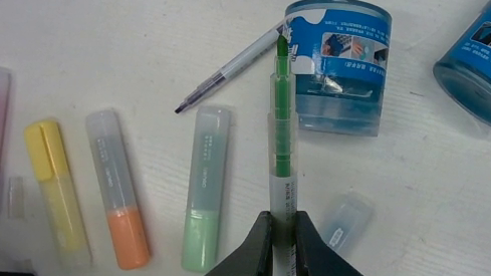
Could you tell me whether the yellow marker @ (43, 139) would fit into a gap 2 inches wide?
Yes.

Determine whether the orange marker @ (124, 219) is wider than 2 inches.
No.

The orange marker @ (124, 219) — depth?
11.2 inches from the camera.

